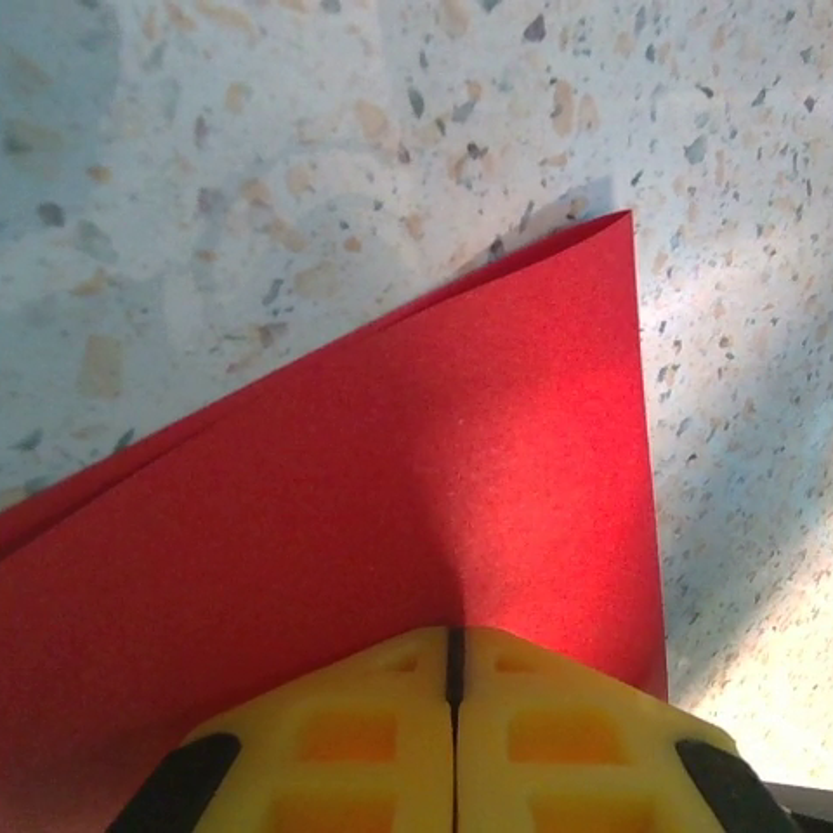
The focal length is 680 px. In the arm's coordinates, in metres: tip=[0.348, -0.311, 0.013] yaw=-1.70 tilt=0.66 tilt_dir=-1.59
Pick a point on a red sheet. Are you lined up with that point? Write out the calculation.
Red sheet: pixel (439, 469)
Spot straight below the gripper: (448, 657)
Gap right in the image ~ -0.002 m
Gap up in the image ~ 0.031 m
Image right, in the arm's axes = (cos(yaw), sin(yaw)) = (cos(-1.70), sin(-1.70)) = (-0.129, -0.992)
Image up, in the arm's axes = (-sin(yaw), cos(yaw)) = (0.992, -0.129)
Move = gap right * image right + gap up * image up = -0.002 * (-0.129, -0.992) + 0.031 * (0.992, -0.129) = (0.031, -0.002) m
Goal = tip + move = (0.348, -0.311) + (0.031, -0.002) = (0.379, -0.313) m
Length of the move = sqrt(0.031**2 + (-0.002)**2) = 0.031 m
Lined up (within 0.02 m)? 0.031 >= 0.02, so no
